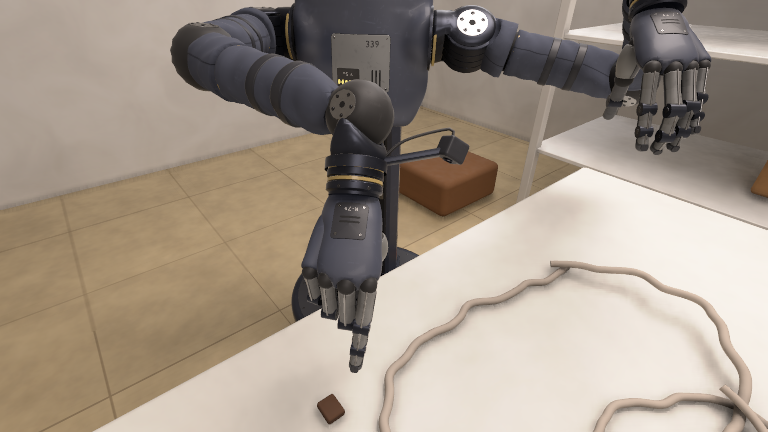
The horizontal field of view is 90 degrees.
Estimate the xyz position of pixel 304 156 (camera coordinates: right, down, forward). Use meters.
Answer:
(-0.594, -0.444, 2.890)

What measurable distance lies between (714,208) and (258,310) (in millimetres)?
1757

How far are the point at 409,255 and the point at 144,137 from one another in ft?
6.767

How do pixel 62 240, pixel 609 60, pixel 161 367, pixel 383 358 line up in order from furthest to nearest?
pixel 62 240 > pixel 161 367 > pixel 609 60 > pixel 383 358

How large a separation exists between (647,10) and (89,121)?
109.28 inches

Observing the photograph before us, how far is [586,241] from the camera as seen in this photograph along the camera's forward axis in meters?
0.782

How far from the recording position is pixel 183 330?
1.489 m

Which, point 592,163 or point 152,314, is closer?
point 152,314

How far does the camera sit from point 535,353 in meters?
0.550

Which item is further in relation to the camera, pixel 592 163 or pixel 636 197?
pixel 592 163

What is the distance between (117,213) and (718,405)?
2.588 m

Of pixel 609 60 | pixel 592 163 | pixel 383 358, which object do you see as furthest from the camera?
pixel 592 163

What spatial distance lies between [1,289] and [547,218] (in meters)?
2.189

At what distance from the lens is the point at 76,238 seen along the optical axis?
1986 millimetres

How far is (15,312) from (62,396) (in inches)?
22.40

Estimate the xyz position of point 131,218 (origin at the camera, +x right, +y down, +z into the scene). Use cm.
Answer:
(-140.3, 1.4, 215.0)

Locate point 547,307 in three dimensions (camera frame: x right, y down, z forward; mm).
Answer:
(265, 148, 626)

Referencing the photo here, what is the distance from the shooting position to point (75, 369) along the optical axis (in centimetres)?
133.9

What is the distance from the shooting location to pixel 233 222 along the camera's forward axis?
212.7 cm

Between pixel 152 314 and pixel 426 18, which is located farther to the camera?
pixel 152 314

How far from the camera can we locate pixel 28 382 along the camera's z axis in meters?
1.296

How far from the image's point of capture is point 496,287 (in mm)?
665

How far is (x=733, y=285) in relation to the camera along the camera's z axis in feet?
2.217
